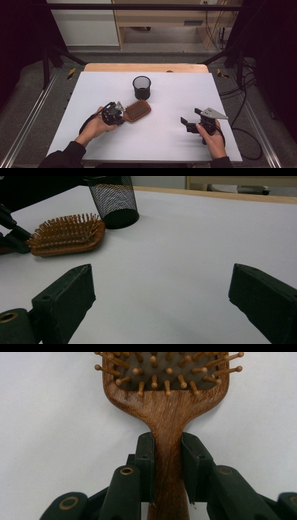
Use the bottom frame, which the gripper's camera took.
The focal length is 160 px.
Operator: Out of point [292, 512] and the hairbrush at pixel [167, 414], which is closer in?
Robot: point [292, 512]
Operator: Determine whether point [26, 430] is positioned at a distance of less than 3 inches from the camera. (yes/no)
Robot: no
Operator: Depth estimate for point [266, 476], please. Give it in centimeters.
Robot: 10.7 centimeters
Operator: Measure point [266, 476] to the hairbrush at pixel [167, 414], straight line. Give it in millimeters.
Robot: 82 millimeters
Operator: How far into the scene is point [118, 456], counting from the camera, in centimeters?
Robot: 11.7 centimeters
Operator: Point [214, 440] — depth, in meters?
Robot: 0.113 meters
